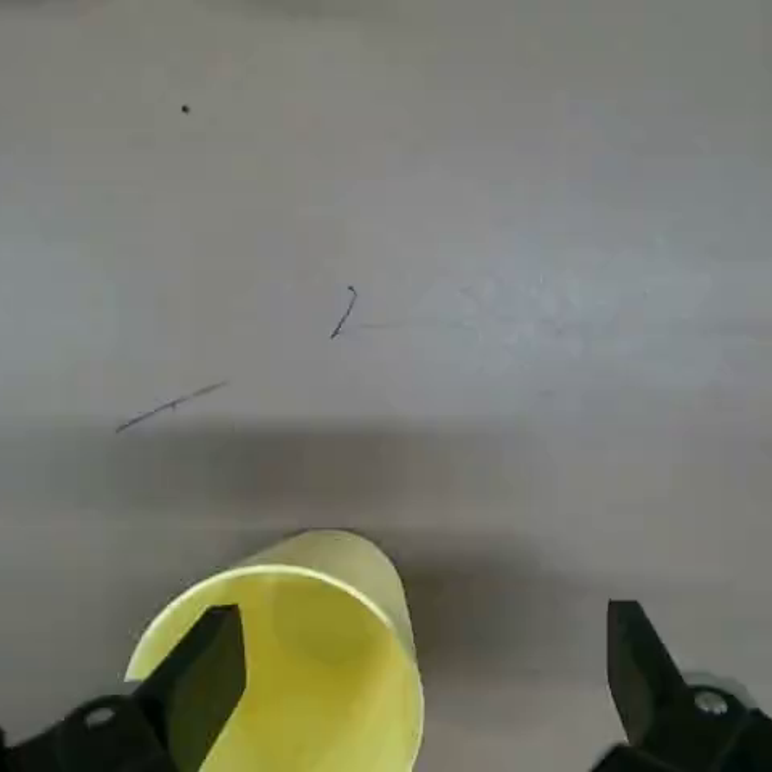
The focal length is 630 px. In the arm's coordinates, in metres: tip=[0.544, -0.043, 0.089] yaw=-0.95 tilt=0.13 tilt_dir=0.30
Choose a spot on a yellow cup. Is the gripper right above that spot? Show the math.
Yellow cup: at (332, 700)
Spot straight below the gripper: (434, 533)
Offset right in the picture ≈ -0.036 m
Offset up in the picture ≈ -0.053 m
Picture right, in the arm's axes = (cos(yaw), sin(yaw)) = (cos(-0.95), sin(-0.95)) = (0.582, -0.813)
Picture up, in the arm's axes = (-sin(yaw), cos(yaw)) = (0.813, 0.582)
Move = offset right * picture right + offset up * picture up = -0.036 * (0.582, -0.813) + (-0.053) * (0.813, 0.582) = (-0.064, -0.002) m
New position = tip + move = (0.544, -0.043) + (-0.064, -0.002) = (0.480, -0.045) m
Length of the move = sqrt((-0.064)^2 + (-0.002)^2) = 0.064 m
Lined up (within 0.02 m)? 0.064 >= 0.02, so no
